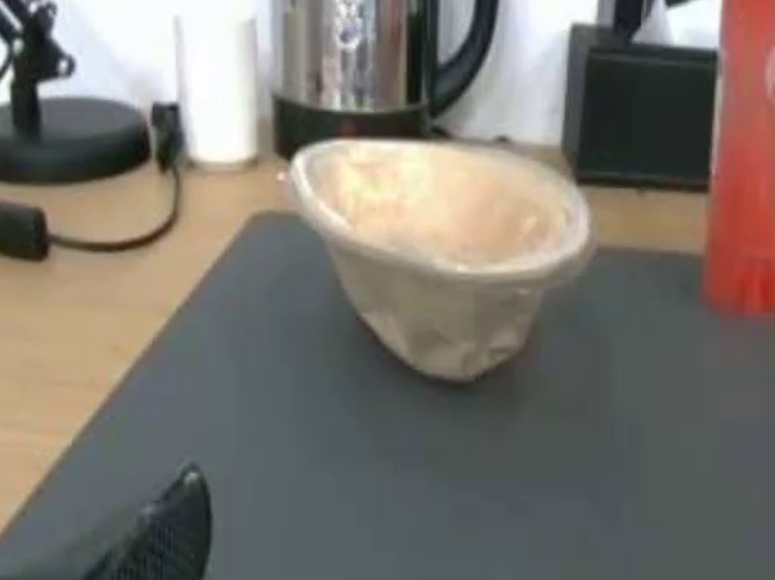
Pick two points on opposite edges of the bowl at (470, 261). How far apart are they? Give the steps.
Actual size: about 12.7 cm
Endpoints: (331, 257), (582, 266)
Size in the image = sqrt((582 - 331)^2 + (266 - 257)^2) = 251 px
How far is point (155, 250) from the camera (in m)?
0.590
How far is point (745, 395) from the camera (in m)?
0.469
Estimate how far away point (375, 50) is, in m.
0.740
